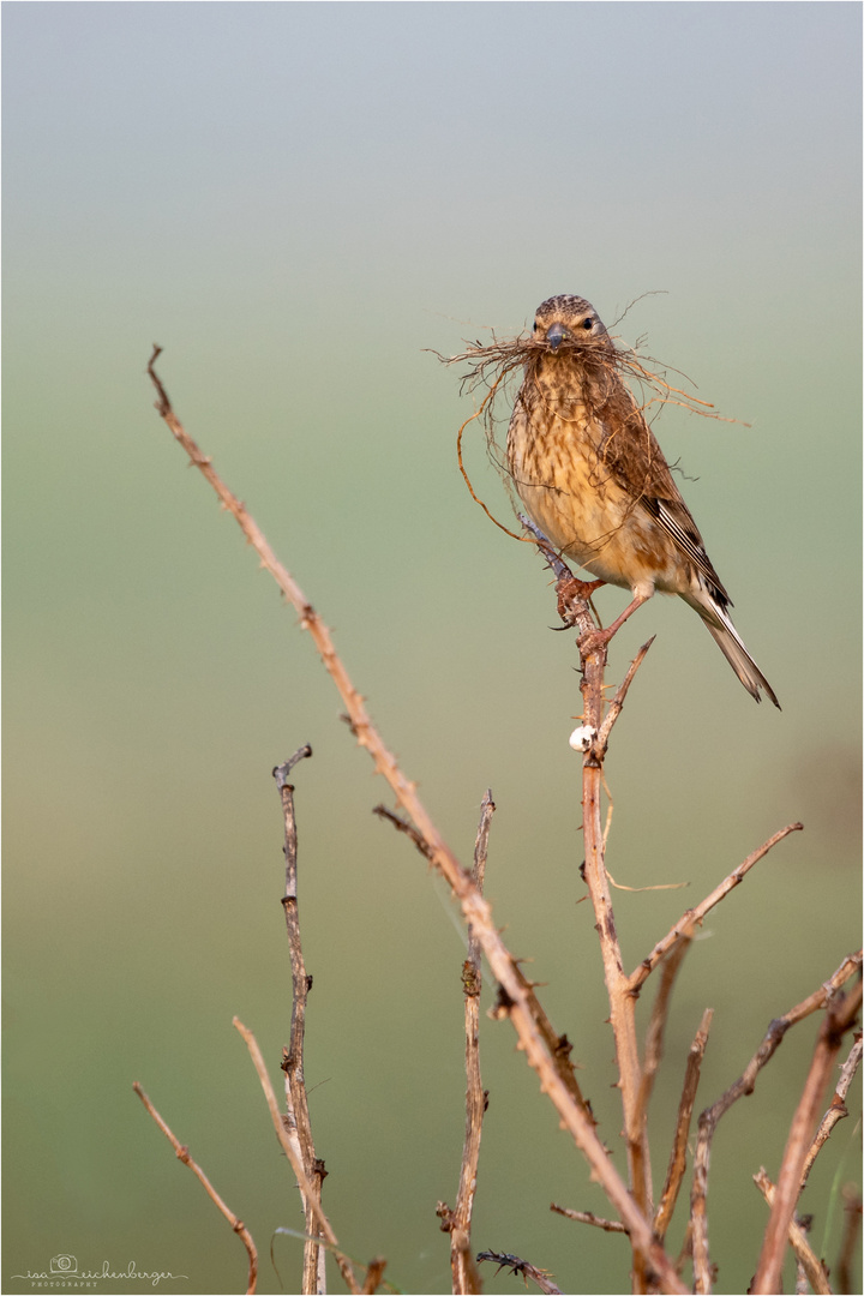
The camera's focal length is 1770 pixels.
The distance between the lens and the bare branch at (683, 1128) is 19.2 inches.
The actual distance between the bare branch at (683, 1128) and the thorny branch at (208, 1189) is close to 5.7 inches.
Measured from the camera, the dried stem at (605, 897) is 20.6 inches away.
